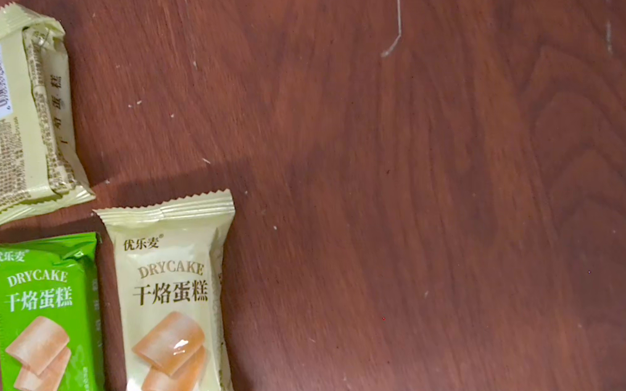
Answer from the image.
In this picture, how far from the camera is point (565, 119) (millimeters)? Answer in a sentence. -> Point (565, 119) appears at a camera distance of 171 mm.
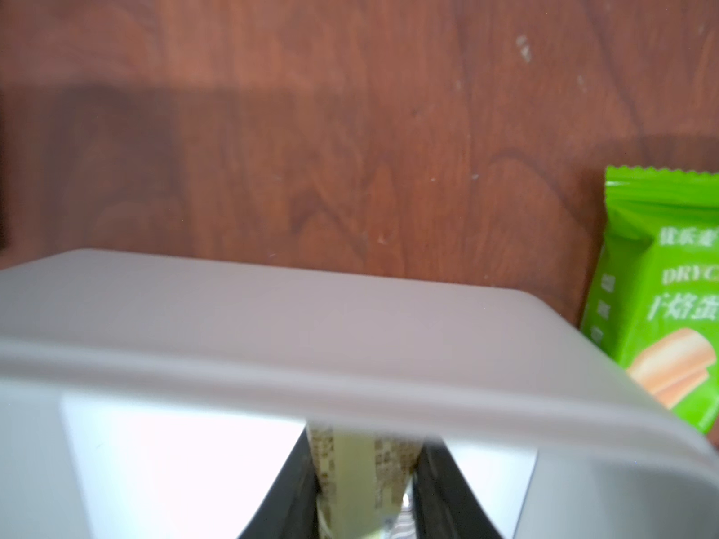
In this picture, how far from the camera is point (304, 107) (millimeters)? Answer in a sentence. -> Point (304, 107) appears at a camera distance of 89 mm.
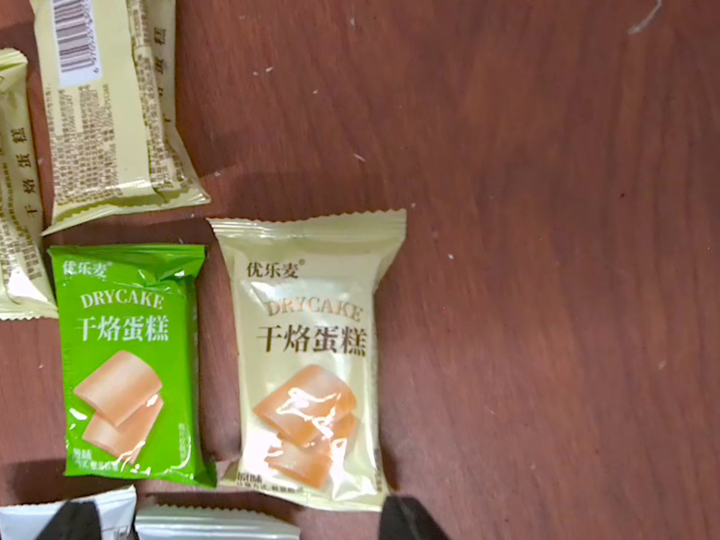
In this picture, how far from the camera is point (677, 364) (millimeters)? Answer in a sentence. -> Point (677, 364) appears at a camera distance of 168 mm.
